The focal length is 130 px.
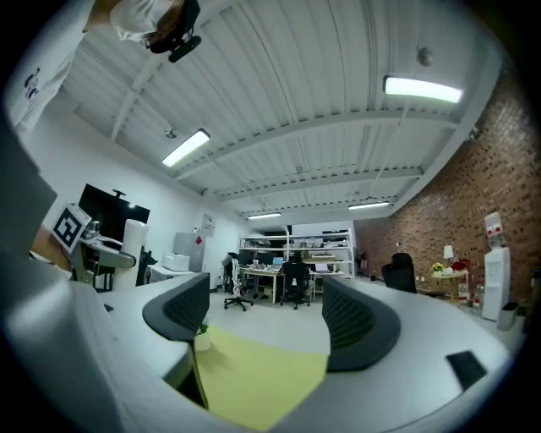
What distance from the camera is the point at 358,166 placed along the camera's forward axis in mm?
2220

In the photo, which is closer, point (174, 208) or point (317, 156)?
point (317, 156)

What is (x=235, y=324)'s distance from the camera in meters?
1.61

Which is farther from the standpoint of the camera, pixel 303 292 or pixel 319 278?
pixel 319 278

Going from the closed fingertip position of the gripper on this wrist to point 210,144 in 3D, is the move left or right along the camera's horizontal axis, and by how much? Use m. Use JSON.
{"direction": "left", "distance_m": 0.997}

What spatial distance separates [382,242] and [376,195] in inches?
72.78

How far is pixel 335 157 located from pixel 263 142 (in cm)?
138.9

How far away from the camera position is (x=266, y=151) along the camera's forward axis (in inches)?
86.30

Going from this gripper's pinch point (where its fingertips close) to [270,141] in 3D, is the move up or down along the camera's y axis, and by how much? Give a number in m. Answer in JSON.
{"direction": "up", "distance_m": 1.156}

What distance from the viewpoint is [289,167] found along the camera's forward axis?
2535 mm

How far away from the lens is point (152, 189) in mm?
2233

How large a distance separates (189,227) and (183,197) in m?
0.78

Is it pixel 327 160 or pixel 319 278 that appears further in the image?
pixel 319 278

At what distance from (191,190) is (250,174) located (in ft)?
5.71

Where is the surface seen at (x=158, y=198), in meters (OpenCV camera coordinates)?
(-2.413, -0.368, 2.353)

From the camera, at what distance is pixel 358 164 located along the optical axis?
217.7cm

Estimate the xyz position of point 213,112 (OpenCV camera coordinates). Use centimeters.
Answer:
(-75.8, -146.9, 146.3)

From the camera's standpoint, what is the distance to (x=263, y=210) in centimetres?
475.1

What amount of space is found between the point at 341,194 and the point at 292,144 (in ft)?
7.25

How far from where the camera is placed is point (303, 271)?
103.02 inches

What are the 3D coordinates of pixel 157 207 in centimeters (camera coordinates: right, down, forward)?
(-239.3, -15.7, 231.8)

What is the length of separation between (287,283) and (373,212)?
364.0cm

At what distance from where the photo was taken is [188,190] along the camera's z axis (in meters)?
3.12

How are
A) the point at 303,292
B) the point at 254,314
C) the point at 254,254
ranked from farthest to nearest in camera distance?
the point at 254,254
the point at 303,292
the point at 254,314

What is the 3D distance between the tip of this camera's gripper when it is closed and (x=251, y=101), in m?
1.98

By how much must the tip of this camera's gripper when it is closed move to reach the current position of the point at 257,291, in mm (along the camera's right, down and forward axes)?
(-269, 2251, 3407)

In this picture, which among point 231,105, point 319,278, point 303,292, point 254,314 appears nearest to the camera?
point 231,105
